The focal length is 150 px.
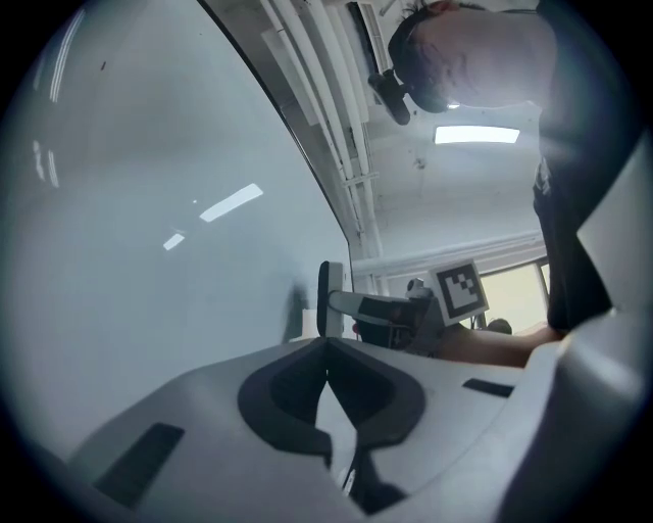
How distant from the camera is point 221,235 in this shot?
0.371ft

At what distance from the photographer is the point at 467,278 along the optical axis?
13.5 cm

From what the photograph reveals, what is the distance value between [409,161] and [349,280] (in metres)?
2.233

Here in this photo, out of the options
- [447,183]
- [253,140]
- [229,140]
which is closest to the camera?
[229,140]

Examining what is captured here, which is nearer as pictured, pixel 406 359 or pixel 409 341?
pixel 406 359

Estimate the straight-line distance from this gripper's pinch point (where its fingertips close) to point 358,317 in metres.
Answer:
0.063

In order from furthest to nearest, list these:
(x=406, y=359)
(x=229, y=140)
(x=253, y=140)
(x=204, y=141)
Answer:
(x=253, y=140)
(x=229, y=140)
(x=204, y=141)
(x=406, y=359)

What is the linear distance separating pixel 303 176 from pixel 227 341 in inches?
13.36

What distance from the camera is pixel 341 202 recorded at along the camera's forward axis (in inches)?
92.61

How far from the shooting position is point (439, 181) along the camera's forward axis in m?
2.050

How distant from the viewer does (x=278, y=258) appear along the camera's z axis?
0.189 m

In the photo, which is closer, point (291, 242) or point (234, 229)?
point (234, 229)

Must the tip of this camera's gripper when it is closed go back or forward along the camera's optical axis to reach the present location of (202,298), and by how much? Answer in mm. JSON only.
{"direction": "back", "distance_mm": 21}

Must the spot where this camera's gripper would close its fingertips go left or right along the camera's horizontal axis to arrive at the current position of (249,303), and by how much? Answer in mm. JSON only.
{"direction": "left", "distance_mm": 80}

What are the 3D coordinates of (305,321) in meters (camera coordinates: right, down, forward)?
(-0.033, 0.092, 0.228)

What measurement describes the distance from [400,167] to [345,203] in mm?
1012

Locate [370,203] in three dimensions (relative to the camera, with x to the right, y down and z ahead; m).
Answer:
(0.589, -0.781, 1.961)

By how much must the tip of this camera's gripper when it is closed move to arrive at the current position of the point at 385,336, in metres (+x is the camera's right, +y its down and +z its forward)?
(0.060, 0.034, 0.054)

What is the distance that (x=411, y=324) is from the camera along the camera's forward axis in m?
0.144

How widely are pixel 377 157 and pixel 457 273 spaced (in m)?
2.308

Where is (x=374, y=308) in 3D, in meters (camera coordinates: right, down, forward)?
(0.053, 0.053, 0.163)

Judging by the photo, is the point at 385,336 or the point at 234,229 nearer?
the point at 234,229

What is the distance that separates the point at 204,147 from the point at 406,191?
2.887 meters

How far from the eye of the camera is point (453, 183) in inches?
79.52

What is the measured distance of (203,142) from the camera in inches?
3.66

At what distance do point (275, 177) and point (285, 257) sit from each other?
0.124 m

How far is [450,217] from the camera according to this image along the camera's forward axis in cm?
213.9
